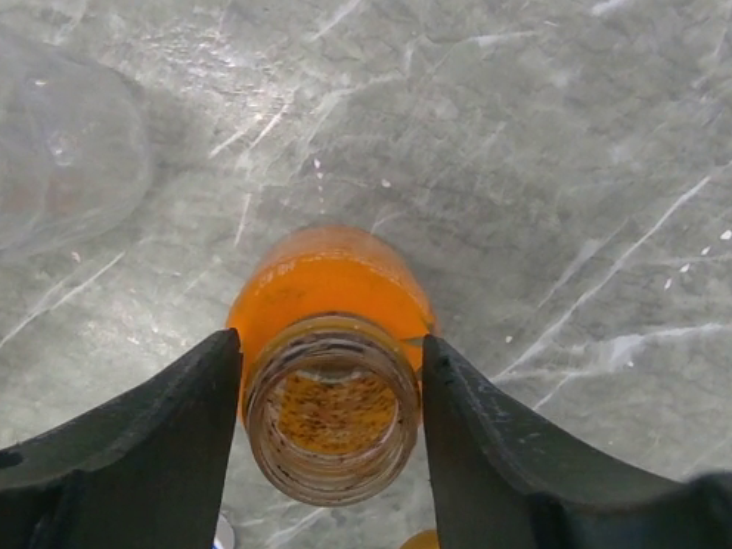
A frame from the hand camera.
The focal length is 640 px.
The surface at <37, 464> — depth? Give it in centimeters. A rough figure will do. about 7 cm
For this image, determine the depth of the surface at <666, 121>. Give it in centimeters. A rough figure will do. about 24 cm
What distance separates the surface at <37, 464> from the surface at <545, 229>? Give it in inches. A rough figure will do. about 8 in
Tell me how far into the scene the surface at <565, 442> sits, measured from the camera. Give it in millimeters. about 87 mm
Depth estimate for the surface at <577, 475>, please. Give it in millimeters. about 71 mm
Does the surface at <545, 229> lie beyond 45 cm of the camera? nope
